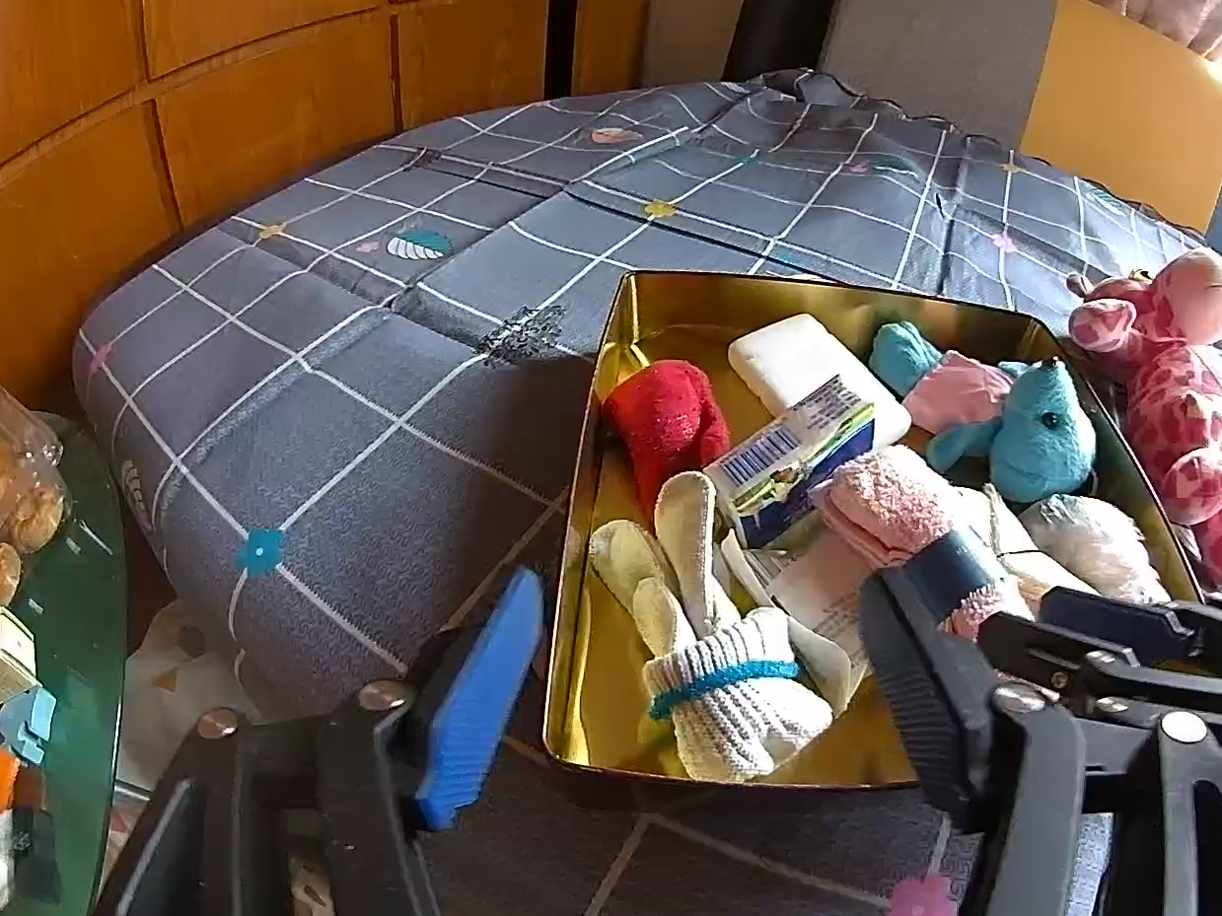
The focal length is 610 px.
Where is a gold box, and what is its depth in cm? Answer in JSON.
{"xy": [661, 316], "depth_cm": 36.4}
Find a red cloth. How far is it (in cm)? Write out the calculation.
Position in the image: (666, 417)
Opposite edges: (627, 449), (720, 410)
Size in the image = √((720 − 627)² + (449 − 410)²) = 101 px
Real size ≈ 5.0 cm
Depth = focal length × real size ÷ size in the image = 610 × 5.0 ÷ 101 = 30.2 cm
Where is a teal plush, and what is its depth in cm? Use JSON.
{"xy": [901, 355], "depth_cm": 34.6}
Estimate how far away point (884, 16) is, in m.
0.846
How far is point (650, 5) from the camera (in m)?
1.191
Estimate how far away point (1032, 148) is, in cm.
82.6
